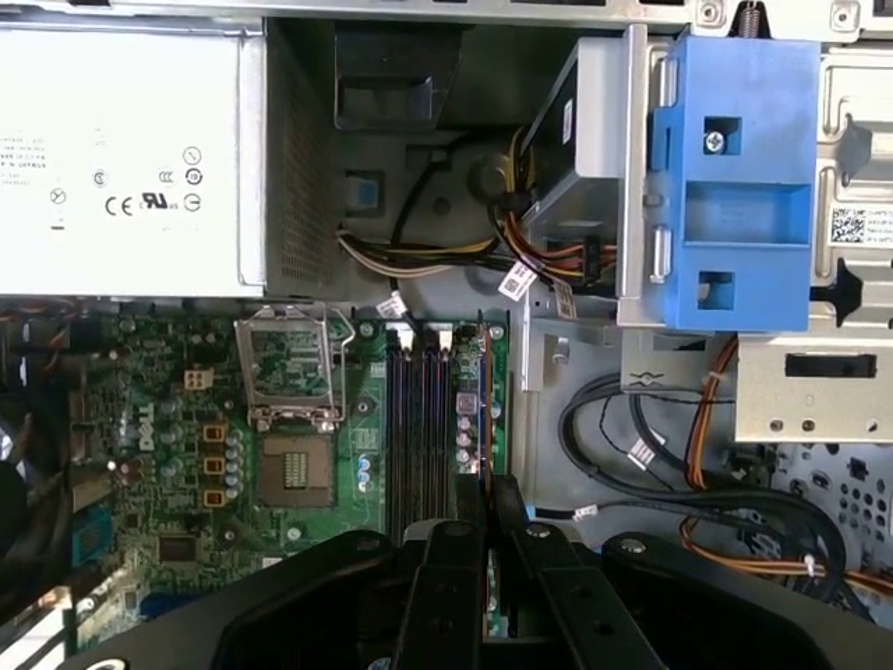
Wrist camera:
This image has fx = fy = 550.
I'm wondering how far the ram located at column 482, row 419 is from the motherboard located at column 166, row 448. Use a full sentence.
Answer: The segment joining the motherboard and the ram has a length of 17.8 centimeters.
How wide is the processor socket, for grasping purposes? Use a full sentence.
Answer: The estimated width of the processor socket is 4.2 centimeters.
From where this photo was taken, how far away is the processor socket? Use a full sentence.
Answer: Along the camera's viewing axis, the processor socket is 31.1 centimeters out.
